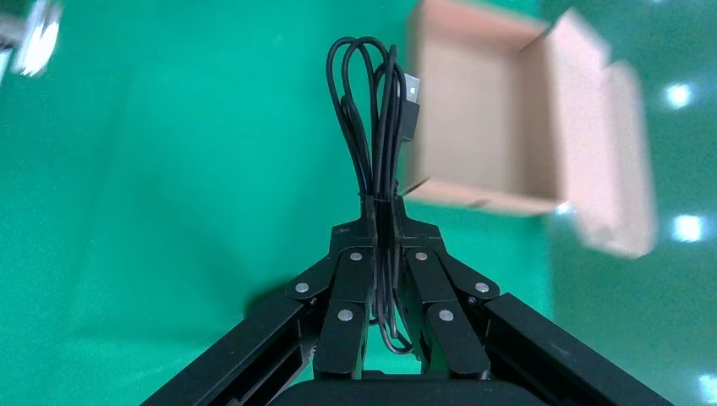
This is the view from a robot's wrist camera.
Q1. From the camera, how far is the spot at [358, 28] (inches)?
A1. around 17.5 in

Q2. So how far away from us is the spot at [643, 172] in this picture (inches)?
A2. around 22.0 in

Q3. Depth of the spot at [290, 227] from the viewer (inches)?
A3. around 14.7 in

